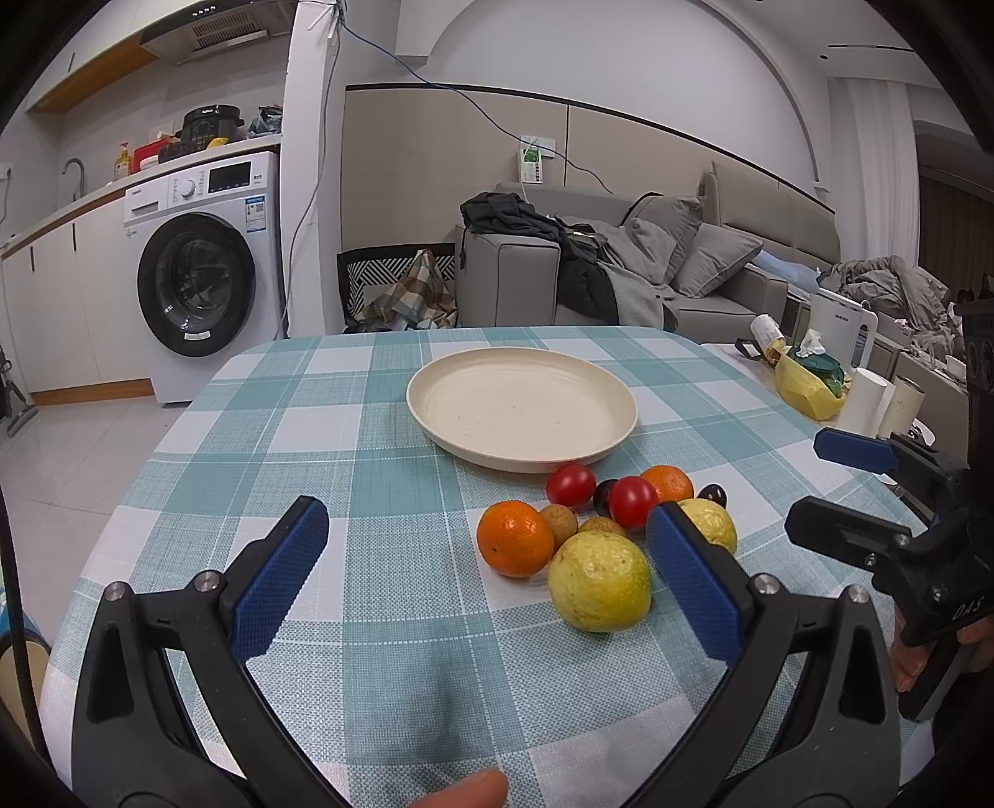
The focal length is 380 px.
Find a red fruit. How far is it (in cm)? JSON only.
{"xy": [571, 486], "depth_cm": 22.5}
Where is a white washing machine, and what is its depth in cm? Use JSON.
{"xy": [202, 228], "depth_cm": 85.3}
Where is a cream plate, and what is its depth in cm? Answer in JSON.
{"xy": [529, 411], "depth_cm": 34.3}
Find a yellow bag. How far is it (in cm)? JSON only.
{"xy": [799, 385], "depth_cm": 52.4}
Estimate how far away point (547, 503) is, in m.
0.242
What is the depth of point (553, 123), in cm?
145.7
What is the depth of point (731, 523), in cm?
16.3
